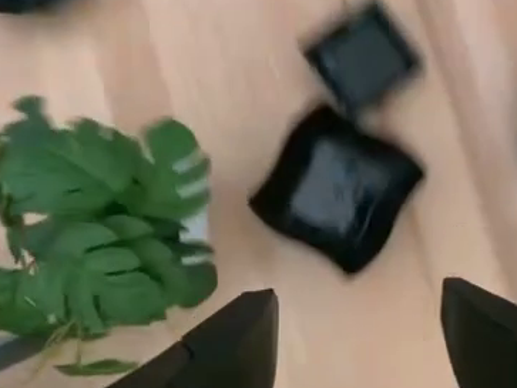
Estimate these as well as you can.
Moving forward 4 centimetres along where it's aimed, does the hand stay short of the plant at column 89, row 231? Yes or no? Yes.
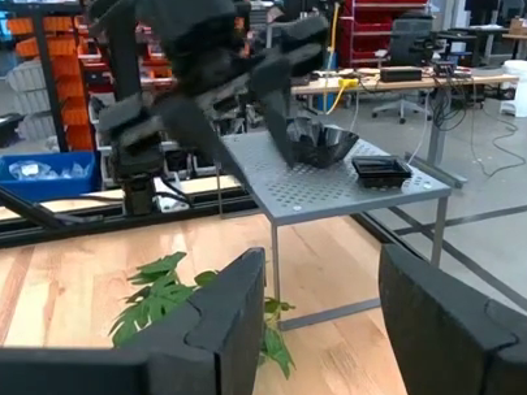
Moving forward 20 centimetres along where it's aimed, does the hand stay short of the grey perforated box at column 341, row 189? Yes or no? Yes.
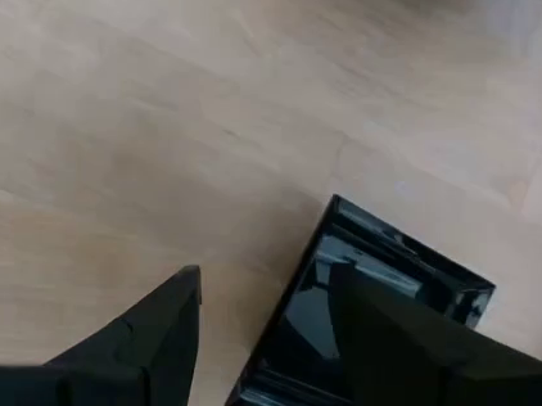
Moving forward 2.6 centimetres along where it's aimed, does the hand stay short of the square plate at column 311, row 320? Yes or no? No.
